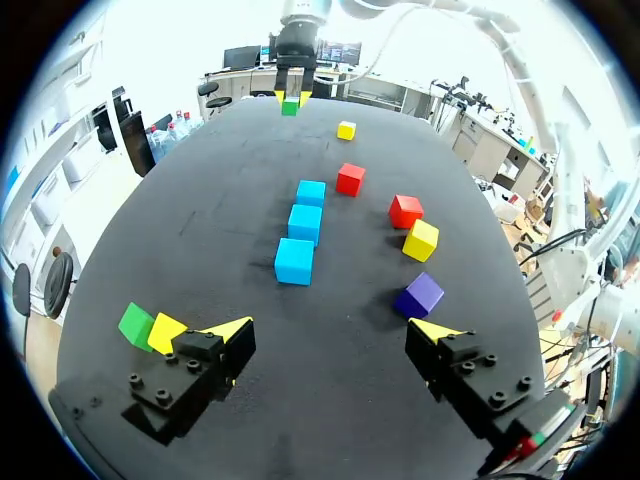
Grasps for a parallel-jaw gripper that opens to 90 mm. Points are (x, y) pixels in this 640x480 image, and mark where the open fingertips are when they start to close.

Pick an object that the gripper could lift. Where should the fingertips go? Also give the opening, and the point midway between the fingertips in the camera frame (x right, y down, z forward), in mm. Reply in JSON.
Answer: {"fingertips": [[267, 265], [322, 270]], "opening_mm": 52, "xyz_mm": [-32, 22, 194]}

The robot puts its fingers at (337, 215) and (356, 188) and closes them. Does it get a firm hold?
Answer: No

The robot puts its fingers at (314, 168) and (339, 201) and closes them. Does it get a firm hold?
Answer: No

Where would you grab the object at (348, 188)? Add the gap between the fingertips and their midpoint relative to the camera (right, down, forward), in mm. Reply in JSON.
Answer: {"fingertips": [[331, 178], [367, 190]], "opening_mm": 53, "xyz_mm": [27, -83, 284]}

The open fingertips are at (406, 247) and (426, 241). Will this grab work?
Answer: No

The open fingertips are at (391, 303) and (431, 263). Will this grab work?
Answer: No

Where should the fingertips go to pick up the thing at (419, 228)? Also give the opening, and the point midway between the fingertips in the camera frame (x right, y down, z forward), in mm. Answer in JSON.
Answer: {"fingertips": [[396, 235], [436, 254]], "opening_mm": 54, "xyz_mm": [101, 1, 229]}

